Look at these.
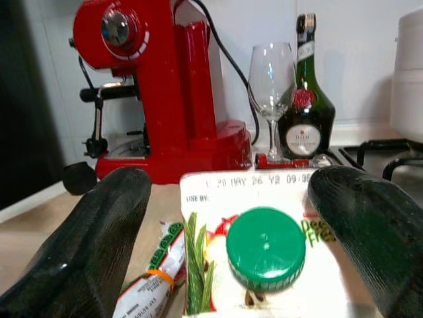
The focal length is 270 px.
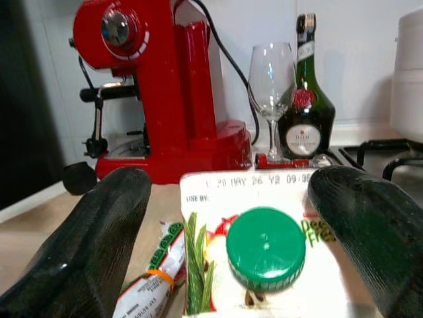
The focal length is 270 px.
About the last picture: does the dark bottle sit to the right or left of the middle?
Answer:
right
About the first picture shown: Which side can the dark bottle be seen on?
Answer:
right
